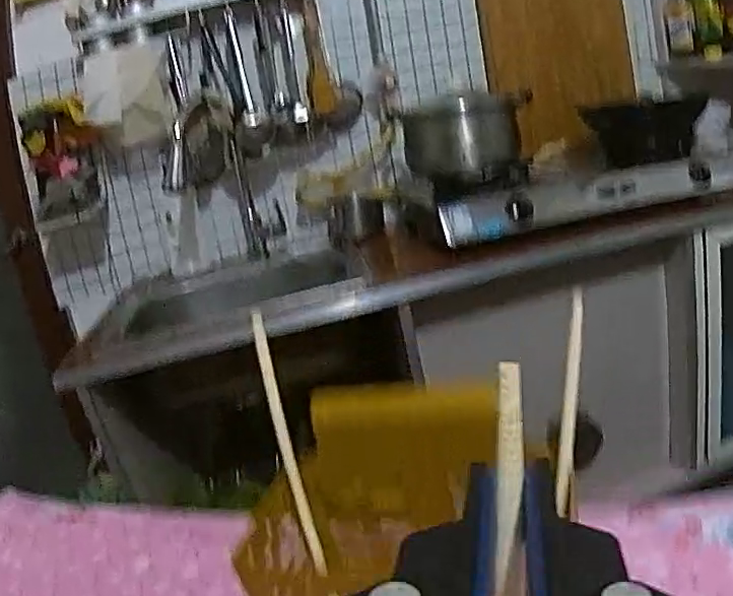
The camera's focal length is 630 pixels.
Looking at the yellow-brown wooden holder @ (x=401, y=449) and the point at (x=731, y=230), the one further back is the point at (x=731, y=230).
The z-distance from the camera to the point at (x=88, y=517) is fifty-five centimetres.
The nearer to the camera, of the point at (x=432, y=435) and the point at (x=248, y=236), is the point at (x=432, y=435).
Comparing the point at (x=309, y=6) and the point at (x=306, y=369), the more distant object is the point at (x=309, y=6).
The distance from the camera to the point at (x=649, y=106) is one hundred twenty centimetres.
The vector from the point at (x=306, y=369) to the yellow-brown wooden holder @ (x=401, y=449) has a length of eighty-five centimetres.
